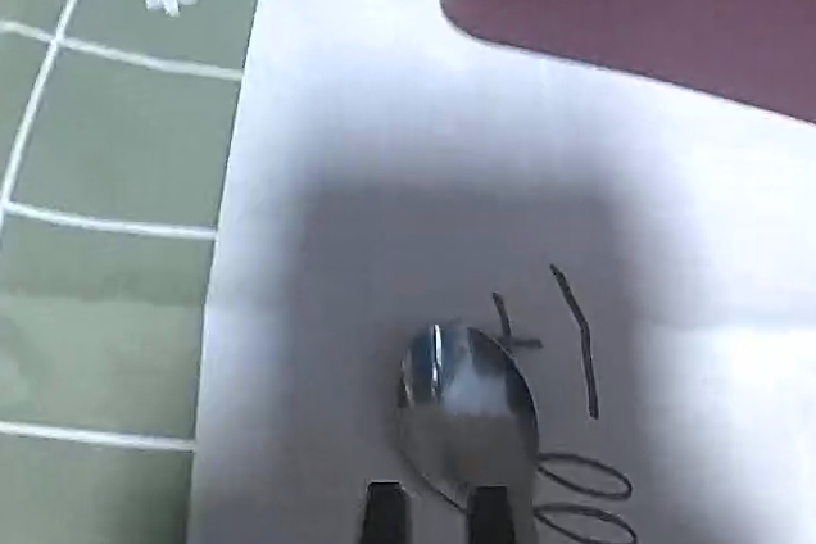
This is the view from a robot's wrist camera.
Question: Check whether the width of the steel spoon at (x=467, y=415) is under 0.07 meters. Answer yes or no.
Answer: Yes

